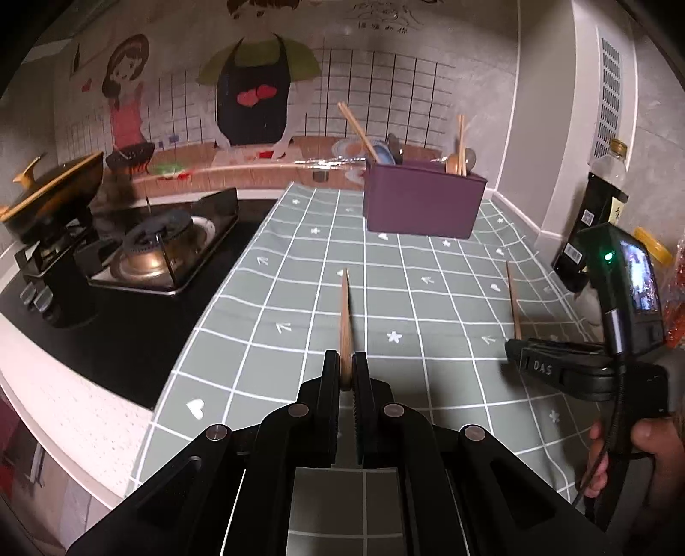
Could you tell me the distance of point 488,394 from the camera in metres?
0.184

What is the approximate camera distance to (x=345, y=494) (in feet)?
0.408

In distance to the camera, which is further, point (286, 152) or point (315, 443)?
point (286, 152)

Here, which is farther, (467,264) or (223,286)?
(467,264)

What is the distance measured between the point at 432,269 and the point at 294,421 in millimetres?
290

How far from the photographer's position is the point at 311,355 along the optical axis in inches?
8.34

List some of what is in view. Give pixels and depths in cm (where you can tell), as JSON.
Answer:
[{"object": "lid", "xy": [51, 175]}, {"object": "purple utensil holder", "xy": [421, 203], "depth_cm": 35.7}, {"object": "wooden chopstick", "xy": [345, 319]}, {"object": "grey-green checked mat", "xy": [300, 265], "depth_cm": 30.9}, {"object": "gas stove", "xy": [159, 248], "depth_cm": 27.4}]

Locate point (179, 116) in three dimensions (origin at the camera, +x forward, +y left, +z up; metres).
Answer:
(0.416, 0.374, 0.392)

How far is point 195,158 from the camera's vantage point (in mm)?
486

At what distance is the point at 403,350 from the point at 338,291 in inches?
3.75

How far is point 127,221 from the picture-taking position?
0.422m

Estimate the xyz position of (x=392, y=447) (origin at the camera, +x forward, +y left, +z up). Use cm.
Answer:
(6.8, -1.4, -4.7)

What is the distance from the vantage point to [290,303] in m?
0.257

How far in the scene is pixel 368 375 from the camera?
10.2 centimetres

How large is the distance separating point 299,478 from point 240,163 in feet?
1.883

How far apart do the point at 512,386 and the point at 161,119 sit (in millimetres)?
792

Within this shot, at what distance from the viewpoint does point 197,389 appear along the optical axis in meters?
0.168
